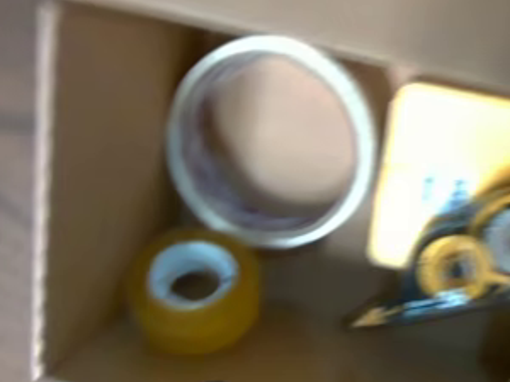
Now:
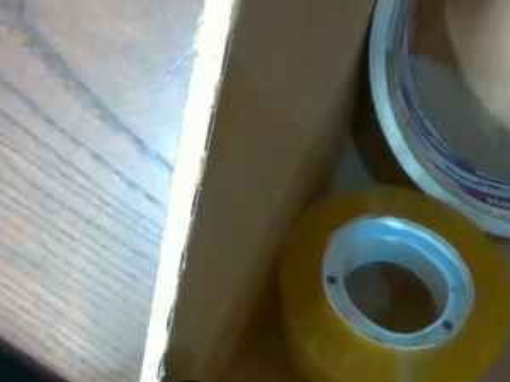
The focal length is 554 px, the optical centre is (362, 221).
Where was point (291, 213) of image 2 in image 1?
[127, 262]
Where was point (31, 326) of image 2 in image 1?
out of view
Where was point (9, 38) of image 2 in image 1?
out of view
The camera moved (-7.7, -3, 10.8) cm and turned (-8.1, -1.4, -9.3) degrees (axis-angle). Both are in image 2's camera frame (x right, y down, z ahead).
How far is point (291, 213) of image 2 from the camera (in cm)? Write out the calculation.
In image 1: (127, 262)
Lens distortion: small
Without the rotation = (127, 262) rotated by (8.1, 1.4, 9.3) degrees = (145, 147)
Disparity in x = 145 - 291 = -146 px
Pixels from centre = 145 - 362 = -217 px
Depth = (focal length * move right - pixels from centre * move ahead) / disparity = (554 * (-7.7) - (-217) * 10.8) / (-146) = (-4265.8 - (-2343.6)) / (-146) = -1922.2 / (-146) = 13.2 cm
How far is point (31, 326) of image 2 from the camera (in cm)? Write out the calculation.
In image 1: out of view, so can't triangulate
Depth: about 23.8 cm
